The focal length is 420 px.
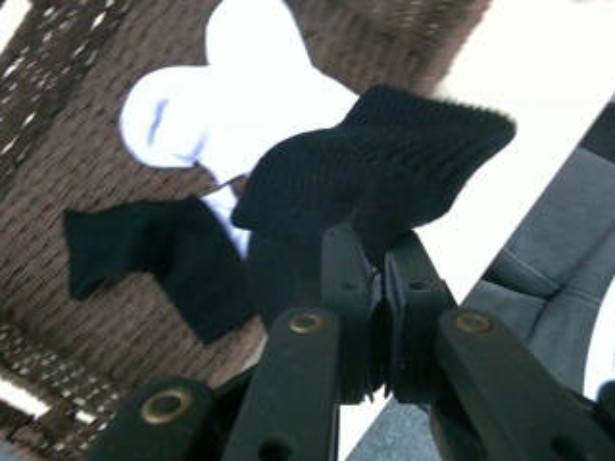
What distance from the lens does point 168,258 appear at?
337 mm

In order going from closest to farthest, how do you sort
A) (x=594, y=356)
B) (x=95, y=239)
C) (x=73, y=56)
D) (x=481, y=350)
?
(x=481, y=350) < (x=95, y=239) < (x=73, y=56) < (x=594, y=356)

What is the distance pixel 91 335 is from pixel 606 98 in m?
0.50

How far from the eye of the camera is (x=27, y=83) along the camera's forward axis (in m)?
0.33

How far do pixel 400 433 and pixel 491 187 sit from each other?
864 mm

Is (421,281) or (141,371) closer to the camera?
(421,281)

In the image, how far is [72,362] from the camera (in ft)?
1.15

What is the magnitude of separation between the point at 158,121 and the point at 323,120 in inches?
5.40

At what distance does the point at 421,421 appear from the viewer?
3.371 ft

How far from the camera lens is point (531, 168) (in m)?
0.36

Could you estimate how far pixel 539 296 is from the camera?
0.50 m

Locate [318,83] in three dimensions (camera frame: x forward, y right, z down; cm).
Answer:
(34.2, 0.9, -12.1)

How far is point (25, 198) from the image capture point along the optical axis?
0.36 m

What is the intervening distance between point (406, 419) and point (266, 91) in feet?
3.10

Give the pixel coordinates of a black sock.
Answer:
[379, 173]

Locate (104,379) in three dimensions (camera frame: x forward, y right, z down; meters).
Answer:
(0.353, -0.168, 0.124)

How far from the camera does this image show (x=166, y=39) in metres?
0.35

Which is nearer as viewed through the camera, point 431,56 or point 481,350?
point 481,350
